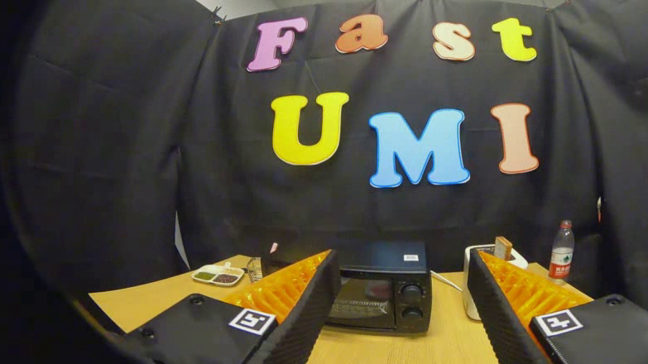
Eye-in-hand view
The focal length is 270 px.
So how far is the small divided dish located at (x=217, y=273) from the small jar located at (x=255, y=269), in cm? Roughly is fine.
roughly 20 cm

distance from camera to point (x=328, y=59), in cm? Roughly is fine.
roughly 105 cm

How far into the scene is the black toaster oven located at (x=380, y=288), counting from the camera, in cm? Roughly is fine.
roughly 46 cm

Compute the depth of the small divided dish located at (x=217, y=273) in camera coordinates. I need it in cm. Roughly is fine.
roughly 81 cm

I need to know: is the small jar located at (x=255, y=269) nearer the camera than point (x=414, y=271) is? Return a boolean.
false

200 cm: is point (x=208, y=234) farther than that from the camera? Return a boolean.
false

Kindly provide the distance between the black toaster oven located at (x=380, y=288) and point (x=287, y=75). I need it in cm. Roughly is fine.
roughly 102 cm

